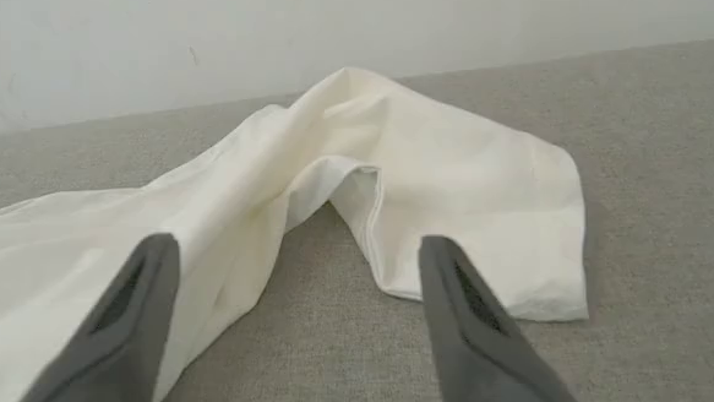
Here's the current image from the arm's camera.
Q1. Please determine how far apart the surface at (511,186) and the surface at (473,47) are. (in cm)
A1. Estimated: 36.5cm.

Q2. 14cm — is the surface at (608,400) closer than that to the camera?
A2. Nope

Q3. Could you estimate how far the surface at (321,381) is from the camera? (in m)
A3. Close to 0.243m.

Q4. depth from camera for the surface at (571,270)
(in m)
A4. Somewhere near 0.250m.

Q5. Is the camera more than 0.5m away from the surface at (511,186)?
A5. Nope

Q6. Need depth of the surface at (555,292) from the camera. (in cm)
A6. It's 24.6cm away.

